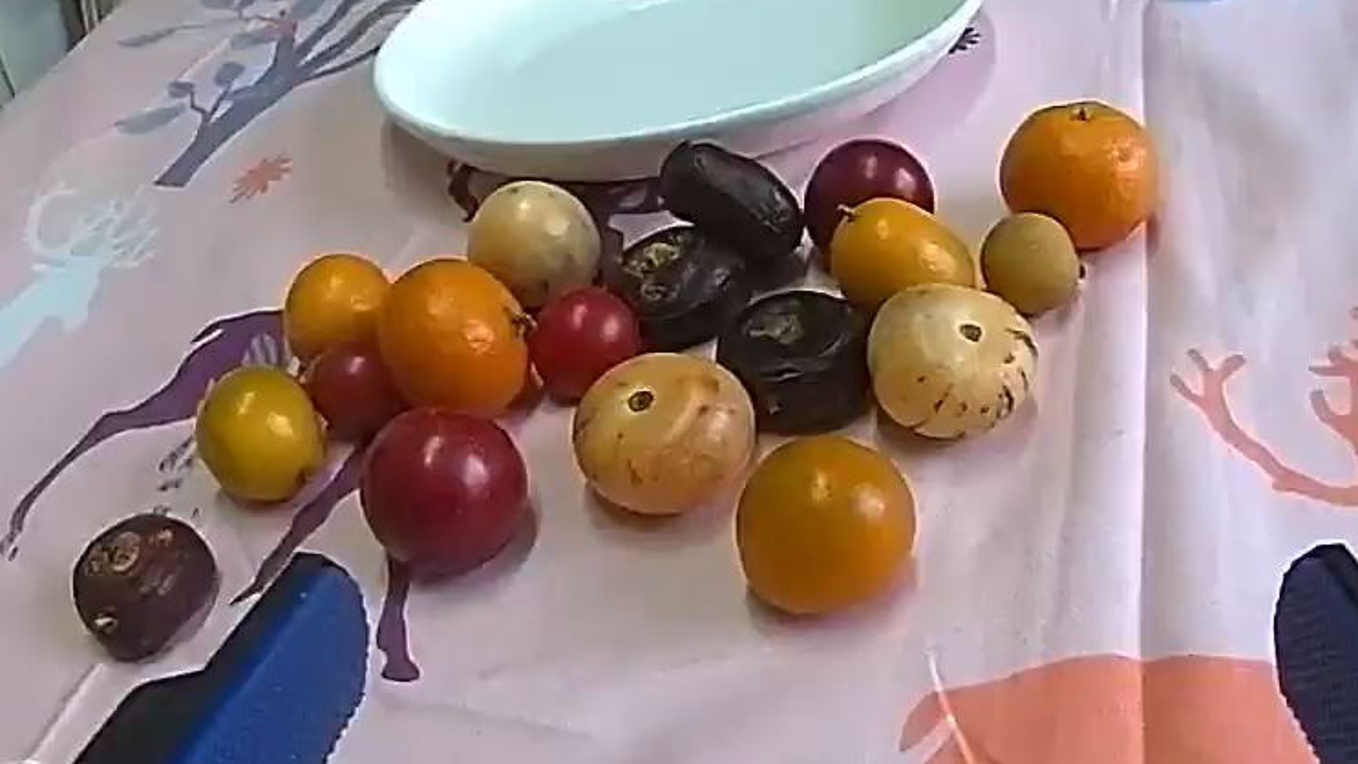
Suppose a straight sweep across the picture passes the dark brown fruit @ (x=143, y=576) and then the pale round fruit @ (x=956, y=362). Does it end on the left or right side?
=> right
If I add a logo on one half, which half keeps it off the dark brown fruit @ (x=143, y=576), right or left?
=> right
